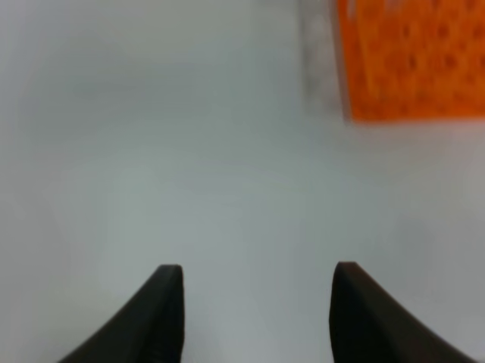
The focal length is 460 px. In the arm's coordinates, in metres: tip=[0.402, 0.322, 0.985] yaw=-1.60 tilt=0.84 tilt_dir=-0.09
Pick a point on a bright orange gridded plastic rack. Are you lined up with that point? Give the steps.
Bright orange gridded plastic rack: pixel (414, 52)
Spot straight below the gripper: (226, 360)
Error right in the picture ≈ 0.148 m
Error up in the picture ≈ 0.230 m
Picture right, in the arm's axes = (cos(yaw), sin(yaw)) = (cos(-1.60), sin(-1.60)) = (-0.029, -1.000)
Picture up, in the arm's axes = (-sin(yaw), cos(yaw)) = (1.000, -0.029)
Move = error right · picture right + error up · picture up = 0.148 · (-0.029, -1.000) + 0.230 · (1.000, -0.029) = (0.226, -0.155) m
New position = tip + move = (0.402, 0.322) + (0.226, -0.155) = (0.628, 0.167) m
Distance to move = √(0.226² + (-0.155)²) = 0.274 m
Lined up (within 0.02 m)? 0.274 ≥ 0.02, so no
